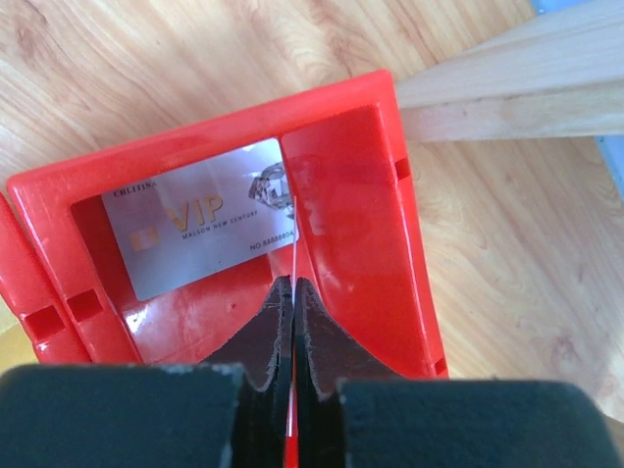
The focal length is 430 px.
Can you estimate how far the spot at pixel (156, 221) is from the spot at pixel (240, 274)? Answer in cm. Format: JSON Answer: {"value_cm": 4.9}
What depth does the camera see the spot at pixel (357, 327) at? Answer in cm. Format: JSON Answer: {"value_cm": 21.6}
Work out how far the spot at pixel (422, 340) is from the camera's viewpoint. Answer in cm. Format: JSON Answer: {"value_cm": 17.5}
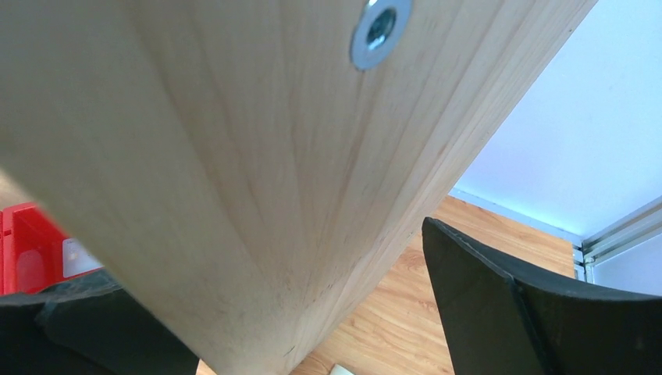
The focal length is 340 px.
Can you estimate how far the spot at pixel (656, 173) is from the spot at pixel (631, 154)? Answer in cm. Format: JSON Answer: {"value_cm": 4.6}
What depth does the camera see the spot at pixel (606, 35) at? Answer in cm. Format: JSON Answer: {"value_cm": 35.1}
Work out how far the spot at pixel (115, 319) is from the camera's viewpoint. Answer in cm. Format: JSON Answer: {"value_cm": 6.9}
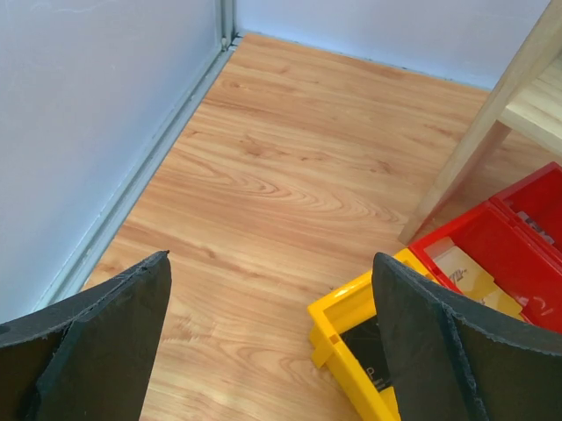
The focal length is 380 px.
Can you estimate how far the spot at pixel (49, 273) is from the spot at pixel (302, 304)? Answer in cm. Format: JSON Answer: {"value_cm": 28.0}
What depth does the camera see the spot at pixel (302, 304) at? Answer in cm. Format: JSON Answer: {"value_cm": 40.4}
Work out how far the spot at pixel (154, 373) is from the camera's viewpoint. Answer in cm. Format: JSON Answer: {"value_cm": 35.2}
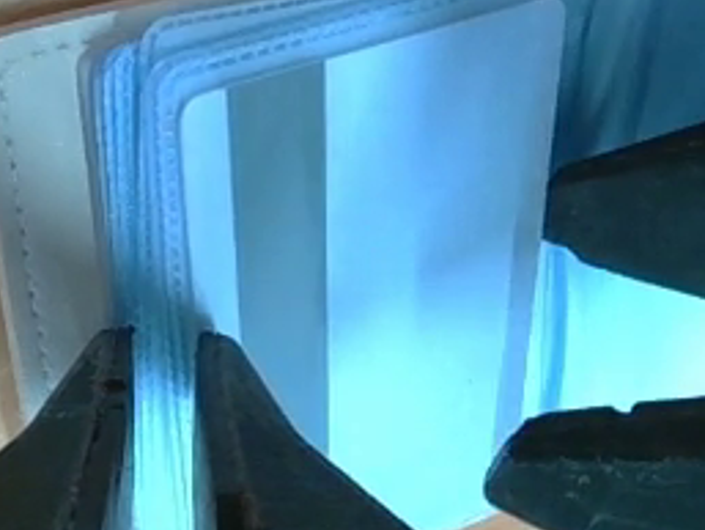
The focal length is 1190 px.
Can you estimate how far the spot at pixel (437, 256) is from the spot at pixel (459, 81)? Answer in cm. Format: JSON Answer: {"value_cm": 2.5}
What depth does the camera see the spot at pixel (440, 6) at? Answer in cm. Format: JSON Answer: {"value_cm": 14.8}
Work out how far the spot at pixel (418, 448) is from the camera's viewpoint. Answer in cm. Format: JSON Answer: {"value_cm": 18.2}
